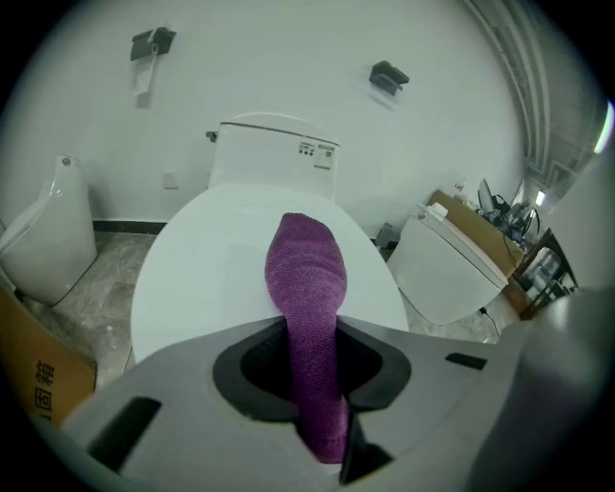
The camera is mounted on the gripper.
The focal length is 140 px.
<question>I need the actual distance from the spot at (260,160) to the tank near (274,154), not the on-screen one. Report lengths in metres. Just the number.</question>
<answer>0.043</answer>
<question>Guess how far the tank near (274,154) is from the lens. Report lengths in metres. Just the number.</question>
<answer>0.369</answer>
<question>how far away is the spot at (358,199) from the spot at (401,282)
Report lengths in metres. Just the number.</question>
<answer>0.614</answer>
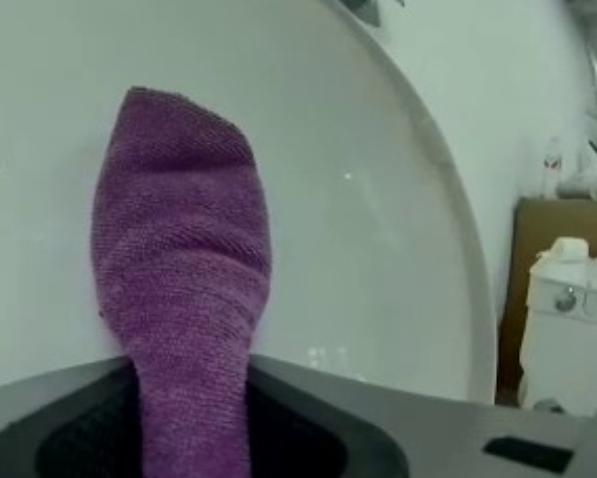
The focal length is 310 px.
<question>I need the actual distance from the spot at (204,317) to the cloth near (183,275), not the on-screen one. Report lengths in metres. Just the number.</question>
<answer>0.013</answer>
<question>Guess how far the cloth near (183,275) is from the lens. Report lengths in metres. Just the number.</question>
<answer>0.084</answer>
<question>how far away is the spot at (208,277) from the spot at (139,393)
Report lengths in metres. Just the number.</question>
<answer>0.037</answer>
